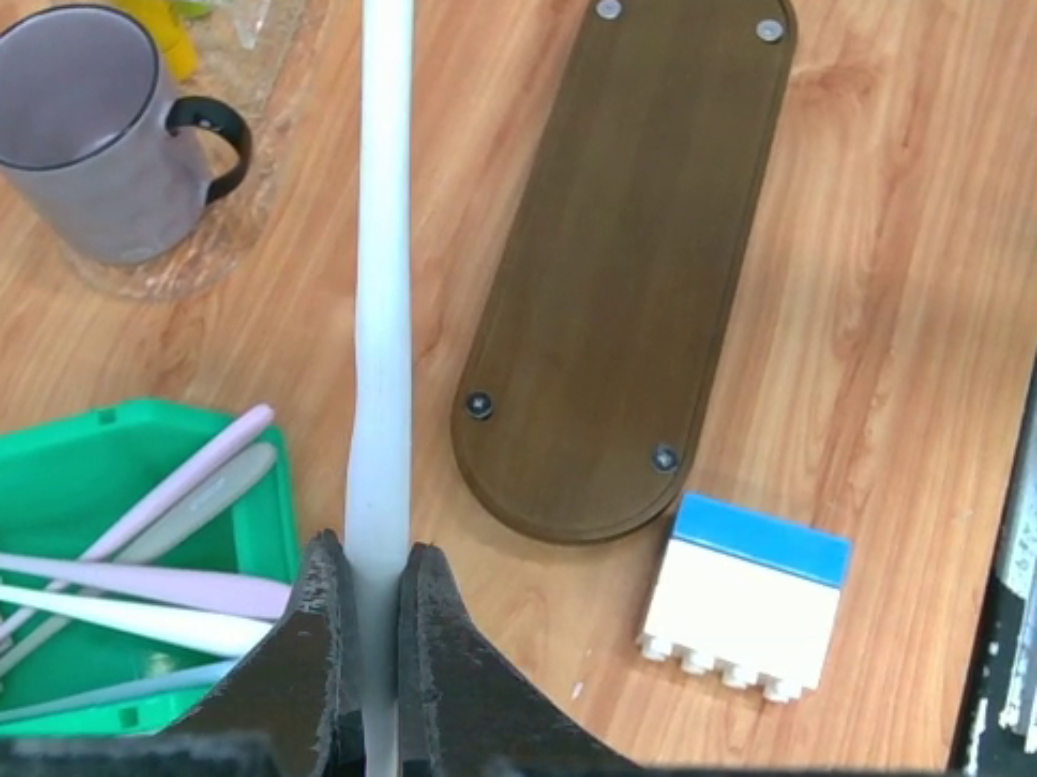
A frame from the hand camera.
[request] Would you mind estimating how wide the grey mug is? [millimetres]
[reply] 82
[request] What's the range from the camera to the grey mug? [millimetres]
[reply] 450
